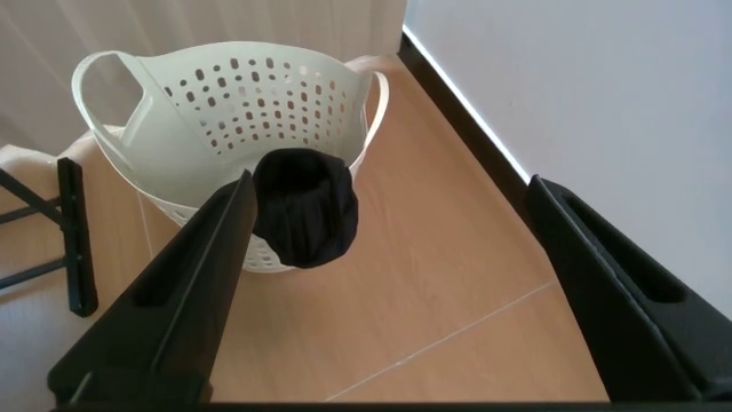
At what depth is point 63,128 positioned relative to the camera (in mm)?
888

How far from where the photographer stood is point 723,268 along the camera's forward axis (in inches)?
20.41

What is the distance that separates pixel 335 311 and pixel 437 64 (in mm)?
668

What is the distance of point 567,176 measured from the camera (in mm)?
718

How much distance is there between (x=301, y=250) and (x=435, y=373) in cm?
36.2

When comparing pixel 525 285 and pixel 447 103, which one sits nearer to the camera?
pixel 525 285

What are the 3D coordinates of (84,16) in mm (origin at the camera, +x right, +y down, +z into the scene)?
(-563, -384, 738)

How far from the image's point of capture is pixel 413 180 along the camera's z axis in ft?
2.975

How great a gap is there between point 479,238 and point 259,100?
58.0cm

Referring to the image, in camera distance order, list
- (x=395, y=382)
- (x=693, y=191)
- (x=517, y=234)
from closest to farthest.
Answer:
(x=693, y=191) < (x=395, y=382) < (x=517, y=234)

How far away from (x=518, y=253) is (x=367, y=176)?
388mm

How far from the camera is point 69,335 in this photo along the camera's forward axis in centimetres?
67.6

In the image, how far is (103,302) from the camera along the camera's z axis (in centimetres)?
71.1

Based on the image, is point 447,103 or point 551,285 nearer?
point 551,285

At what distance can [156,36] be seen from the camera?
81.9cm

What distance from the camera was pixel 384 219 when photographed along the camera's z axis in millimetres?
847

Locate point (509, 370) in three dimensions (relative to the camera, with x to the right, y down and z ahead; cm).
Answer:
(27.8, 31.0, 69.2)

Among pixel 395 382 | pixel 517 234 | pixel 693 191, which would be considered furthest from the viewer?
pixel 517 234

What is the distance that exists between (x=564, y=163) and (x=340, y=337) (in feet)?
1.800

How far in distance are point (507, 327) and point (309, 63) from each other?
0.643m

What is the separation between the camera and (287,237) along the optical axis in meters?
0.528

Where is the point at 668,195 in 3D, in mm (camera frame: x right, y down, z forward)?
(462, -17, 549)
